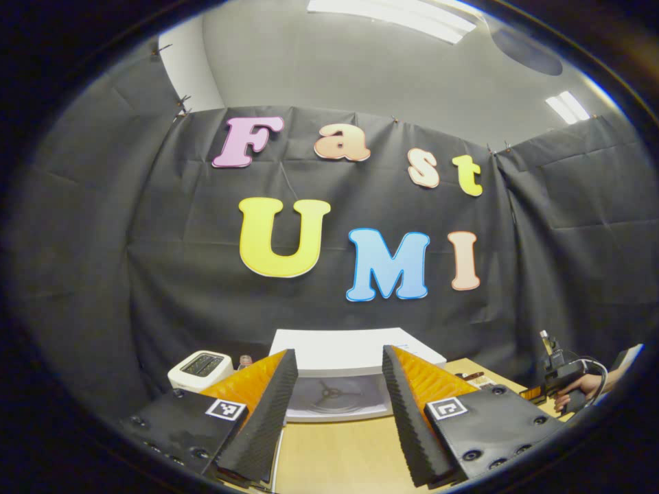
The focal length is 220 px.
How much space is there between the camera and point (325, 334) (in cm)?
63.0

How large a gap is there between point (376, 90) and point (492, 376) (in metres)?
2.74

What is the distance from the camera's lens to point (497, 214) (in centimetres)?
94.9

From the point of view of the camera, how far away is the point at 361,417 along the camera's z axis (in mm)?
452

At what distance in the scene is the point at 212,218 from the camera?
761 millimetres

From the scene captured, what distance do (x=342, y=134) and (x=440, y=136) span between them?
1.949ft

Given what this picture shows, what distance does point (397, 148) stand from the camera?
954 mm

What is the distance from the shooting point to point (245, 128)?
0.87 metres

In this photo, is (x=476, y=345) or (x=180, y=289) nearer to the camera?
(x=180, y=289)

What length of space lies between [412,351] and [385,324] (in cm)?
34.0

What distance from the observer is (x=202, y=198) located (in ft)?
2.51

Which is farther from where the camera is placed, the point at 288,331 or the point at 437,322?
the point at 437,322

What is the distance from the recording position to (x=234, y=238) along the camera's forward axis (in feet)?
2.52

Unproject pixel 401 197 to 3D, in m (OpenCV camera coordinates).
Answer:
(0.322, -0.255, 0.922)

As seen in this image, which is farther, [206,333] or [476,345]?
[476,345]

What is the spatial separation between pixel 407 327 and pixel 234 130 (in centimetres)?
130.4

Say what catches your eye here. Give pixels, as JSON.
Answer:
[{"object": "grey ceiling", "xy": [344, 62]}]

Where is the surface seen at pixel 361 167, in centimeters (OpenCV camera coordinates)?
(14.1, -41.1, 92.4)
